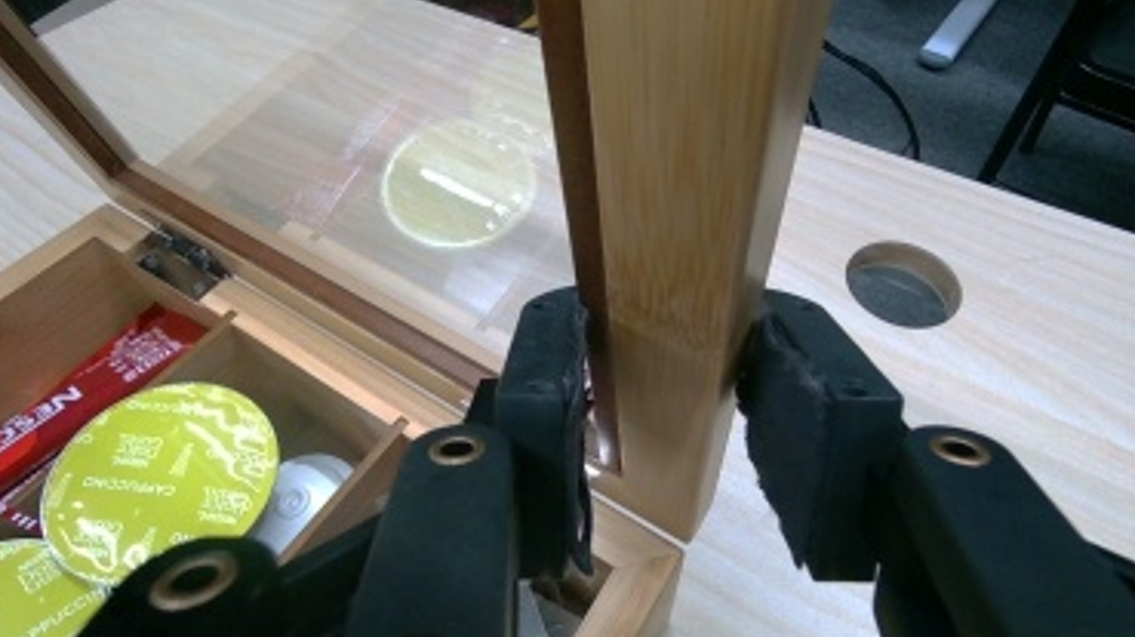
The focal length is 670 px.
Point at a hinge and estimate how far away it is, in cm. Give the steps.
Location: (176, 260)
Edge pixels: (171, 285), (195, 243)
Apparent size = sqrt((195 - 171)^2 + (285 - 243)^2) = 48 px
Real size: about 1.5 cm
Distance = focal length * real size / apparent size = 670 * 1.5 / 48 = 20.9 cm
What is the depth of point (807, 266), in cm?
30.6
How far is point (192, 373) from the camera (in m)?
0.20
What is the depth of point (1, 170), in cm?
35.7
